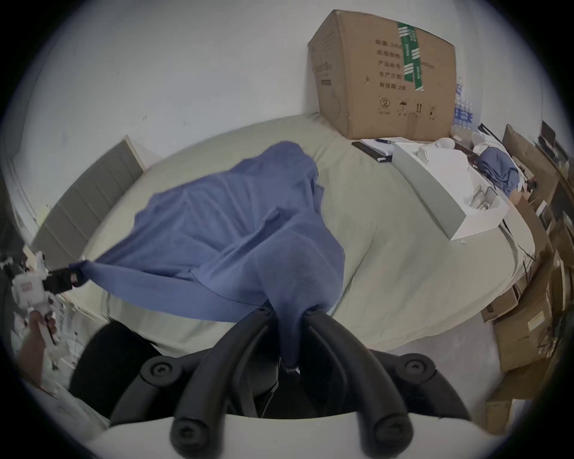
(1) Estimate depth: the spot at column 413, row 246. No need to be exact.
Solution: 227 millimeters
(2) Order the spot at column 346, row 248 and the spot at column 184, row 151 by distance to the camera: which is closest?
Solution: the spot at column 346, row 248
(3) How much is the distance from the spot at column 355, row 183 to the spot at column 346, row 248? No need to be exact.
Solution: 176 millimeters
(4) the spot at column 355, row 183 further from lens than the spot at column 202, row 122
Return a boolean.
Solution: false
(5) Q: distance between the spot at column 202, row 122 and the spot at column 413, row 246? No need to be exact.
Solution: 1332 millimeters
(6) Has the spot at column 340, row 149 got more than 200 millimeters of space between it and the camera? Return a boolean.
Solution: true
